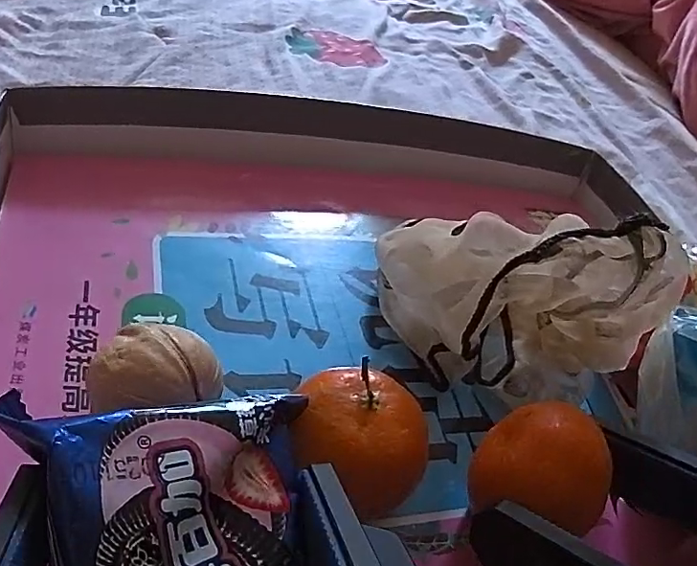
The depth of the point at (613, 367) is 17.3cm.
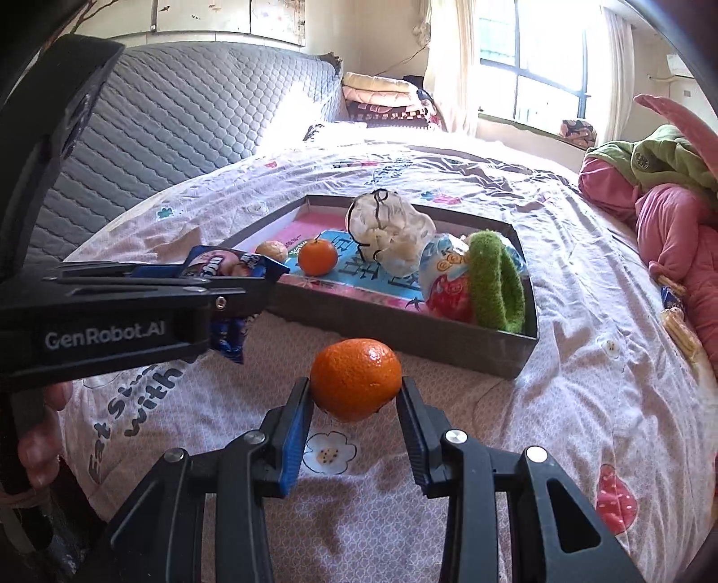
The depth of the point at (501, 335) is 15.3cm.
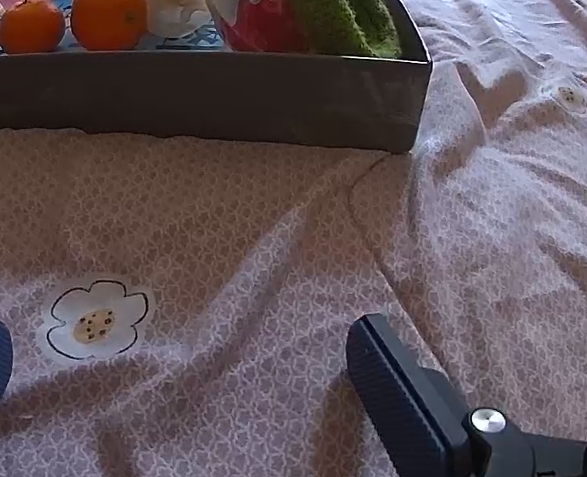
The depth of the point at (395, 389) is 9.6cm.
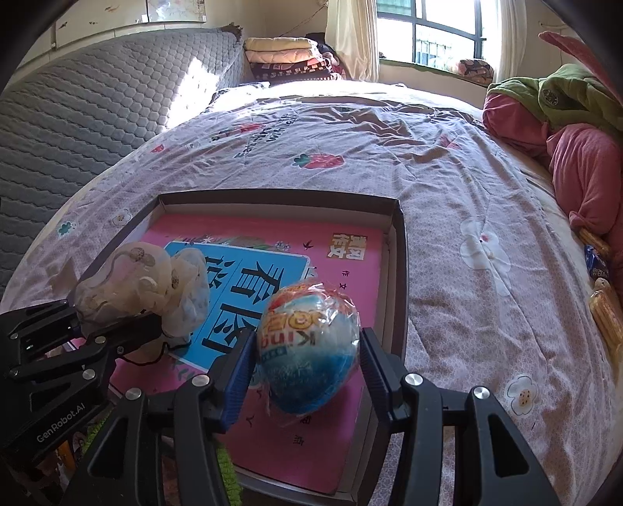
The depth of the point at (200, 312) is 12.8cm.
